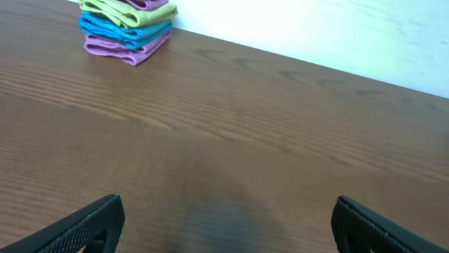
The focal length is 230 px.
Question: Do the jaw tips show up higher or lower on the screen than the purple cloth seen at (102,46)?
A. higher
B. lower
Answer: B

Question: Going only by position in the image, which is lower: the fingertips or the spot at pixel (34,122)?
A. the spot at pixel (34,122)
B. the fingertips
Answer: B

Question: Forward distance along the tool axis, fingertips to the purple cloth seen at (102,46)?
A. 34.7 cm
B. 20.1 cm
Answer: A

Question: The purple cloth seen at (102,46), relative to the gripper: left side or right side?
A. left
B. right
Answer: A

